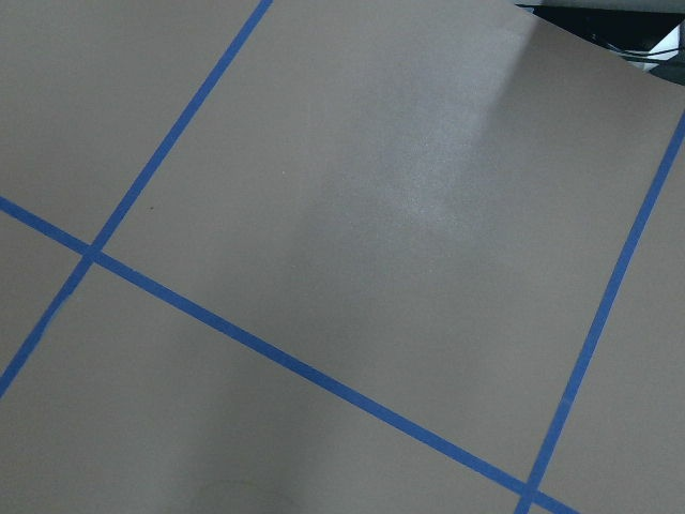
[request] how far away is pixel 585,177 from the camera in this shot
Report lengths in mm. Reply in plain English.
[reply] 452 mm from the camera.
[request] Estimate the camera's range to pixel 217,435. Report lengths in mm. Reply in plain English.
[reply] Approximately 386 mm.
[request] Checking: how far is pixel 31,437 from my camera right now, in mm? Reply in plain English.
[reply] 378 mm, roughly.
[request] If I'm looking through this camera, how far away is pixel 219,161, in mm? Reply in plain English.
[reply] Depth: 433 mm.
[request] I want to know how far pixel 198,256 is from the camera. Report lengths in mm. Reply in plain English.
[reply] It's about 414 mm away.
